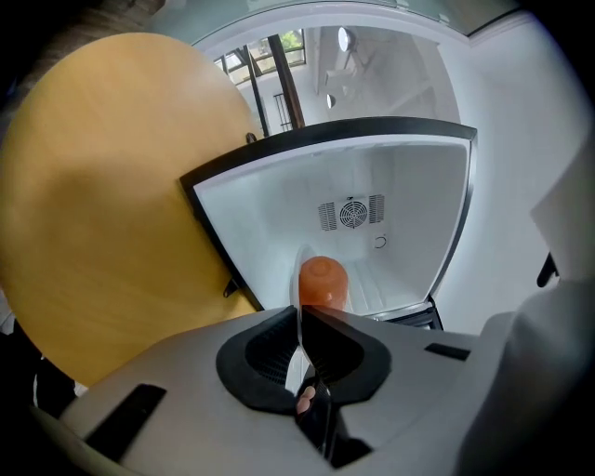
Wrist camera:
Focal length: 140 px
* **depth of the round vent located at (353, 216) (centimetres):** 39.5
* **direct distance the spot at pixel (401, 225)–the round vent located at (353, 216) (centimetres):** 14.7
* **farther item, the spot at pixel (299, 238) vs the spot at pixel (374, 138):** spot at pixel (299, 238)
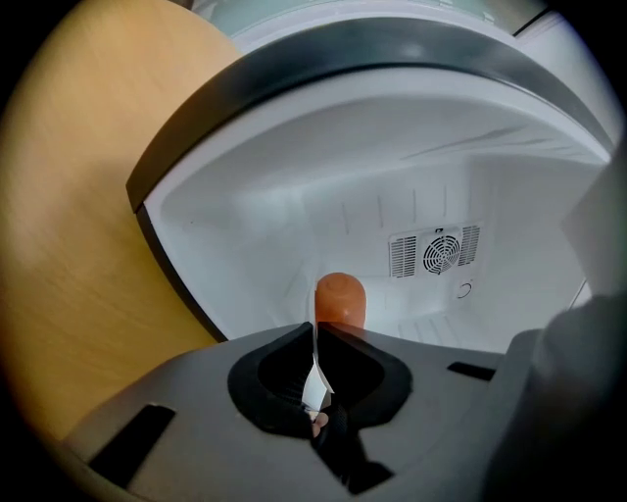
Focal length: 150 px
* **depth of the spot at pixel (416, 191) (centimetres):** 19.9
* **direct distance the spot at pixel (390, 329)–the spot at pixel (417, 247) (centimetres):** 20.9
* **farther item, the spot at pixel (390, 329) vs the spot at pixel (417, 247):** spot at pixel (390, 329)
